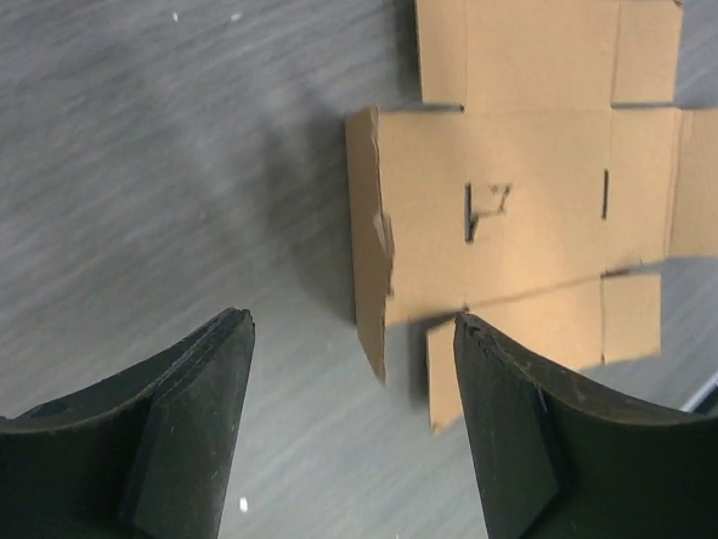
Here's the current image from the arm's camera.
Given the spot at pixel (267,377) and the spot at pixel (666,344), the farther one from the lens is the spot at pixel (666,344).
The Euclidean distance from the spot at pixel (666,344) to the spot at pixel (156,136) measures 367 mm.
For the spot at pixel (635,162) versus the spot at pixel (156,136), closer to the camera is the spot at pixel (156,136).
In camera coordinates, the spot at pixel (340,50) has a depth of 199 mm.
